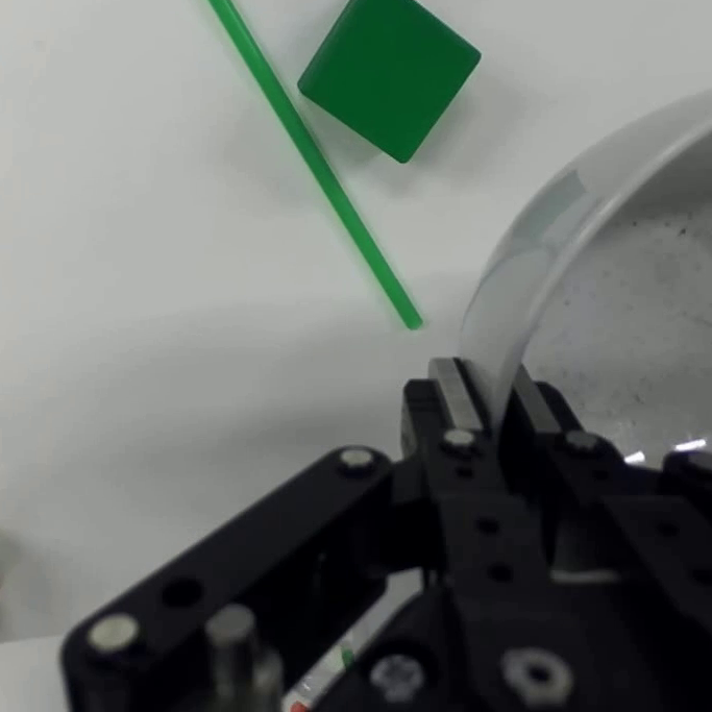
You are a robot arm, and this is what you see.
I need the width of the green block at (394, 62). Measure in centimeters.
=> 5.2 centimeters
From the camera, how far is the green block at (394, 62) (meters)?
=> 0.266 meters
